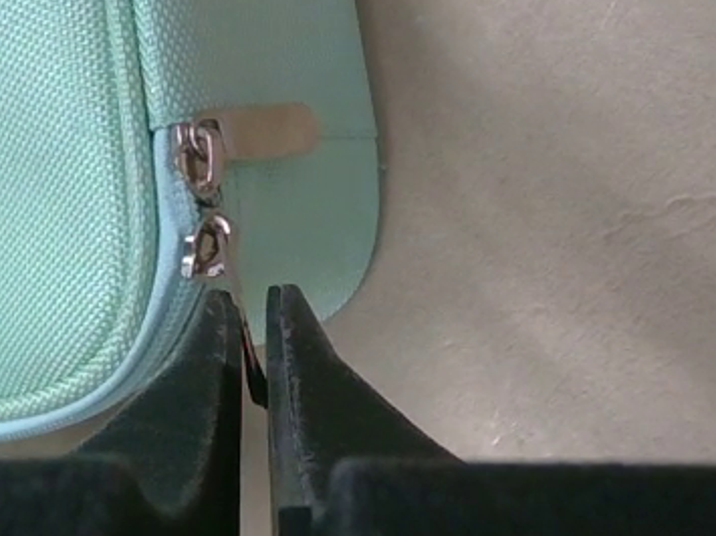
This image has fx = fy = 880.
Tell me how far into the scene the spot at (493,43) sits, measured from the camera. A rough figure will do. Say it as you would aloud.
twenty-one centimetres
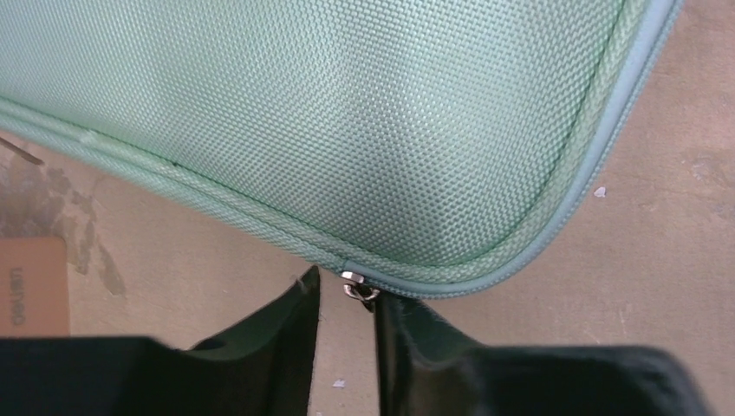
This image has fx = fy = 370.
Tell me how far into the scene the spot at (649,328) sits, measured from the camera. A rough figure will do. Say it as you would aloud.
seventeen centimetres
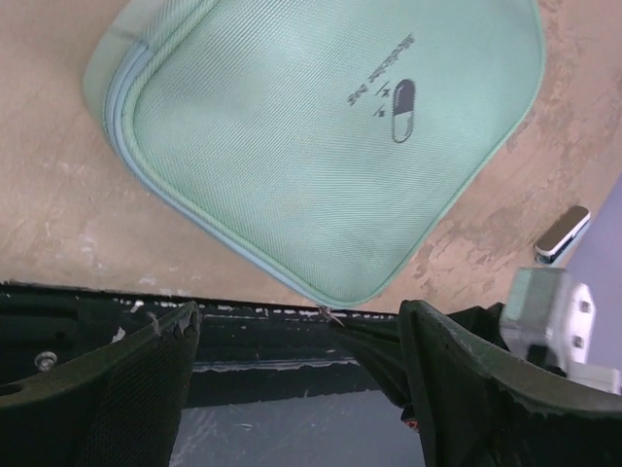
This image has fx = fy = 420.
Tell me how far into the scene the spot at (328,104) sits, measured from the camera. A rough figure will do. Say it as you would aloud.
twenty-three centimetres
